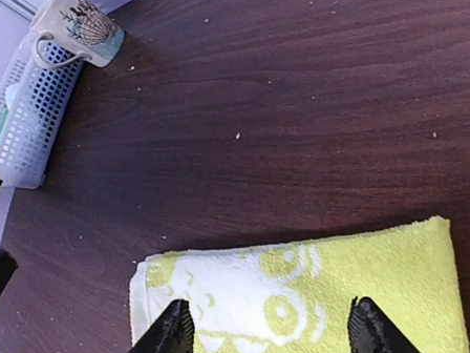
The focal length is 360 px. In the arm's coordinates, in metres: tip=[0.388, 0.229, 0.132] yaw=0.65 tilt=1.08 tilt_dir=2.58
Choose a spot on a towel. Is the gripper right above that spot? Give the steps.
Towel: at (271, 306)
Going straight down, the gripper lands at: (389, 312)
Error right in the picture ≈ -0.063 m
Error up in the picture ≈ 0.010 m
Picture right, in the arm's axes = (cos(yaw), sin(yaw)) = (cos(0.65), sin(0.65)) = (0.796, 0.605)
Picture up, in the arm's axes = (-sin(yaw), cos(yaw)) = (-0.605, 0.796)
Move = error right × picture right + error up × picture up = -0.063 × (0.796, 0.605) + 0.010 × (-0.605, 0.796) = (-0.056, -0.030) m
Goal = tip + move = (0.388, 0.229) + (-0.056, -0.030) = (0.332, 0.199) m
Length of the move = √((-0.056)² + (-0.030)²) = 0.064 m
Lined up (within 0.02 m)? 0.064 ≥ 0.02, so no
